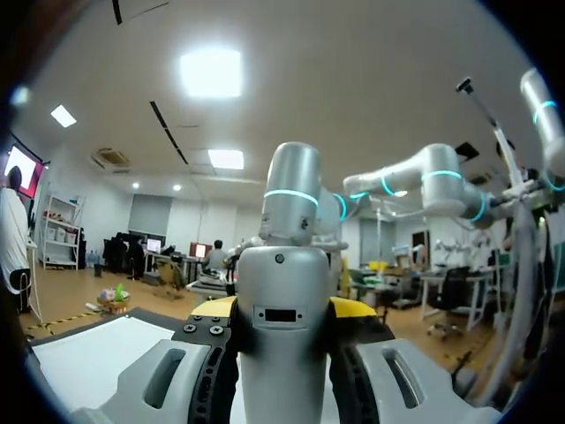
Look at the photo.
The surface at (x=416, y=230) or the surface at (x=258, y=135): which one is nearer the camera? The surface at (x=258, y=135).
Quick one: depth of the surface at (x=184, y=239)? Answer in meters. 4.40 meters.
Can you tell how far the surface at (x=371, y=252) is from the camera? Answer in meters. 4.47 meters.
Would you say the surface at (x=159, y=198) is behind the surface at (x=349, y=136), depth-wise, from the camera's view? Yes.
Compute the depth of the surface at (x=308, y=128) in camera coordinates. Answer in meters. 2.24 meters.
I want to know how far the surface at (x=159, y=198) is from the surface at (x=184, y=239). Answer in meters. 1.50 meters.
